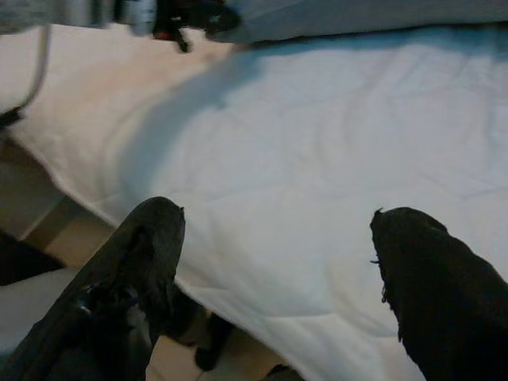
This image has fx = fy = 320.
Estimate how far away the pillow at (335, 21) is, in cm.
33.0
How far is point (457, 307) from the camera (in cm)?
6.3
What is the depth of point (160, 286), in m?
0.08
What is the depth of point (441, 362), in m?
0.07
